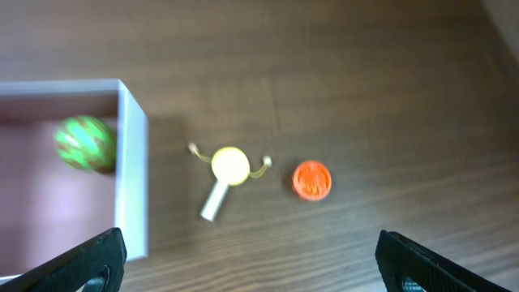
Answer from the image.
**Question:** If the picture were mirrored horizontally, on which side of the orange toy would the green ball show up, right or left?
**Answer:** right

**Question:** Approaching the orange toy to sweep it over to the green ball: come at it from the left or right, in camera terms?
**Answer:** right

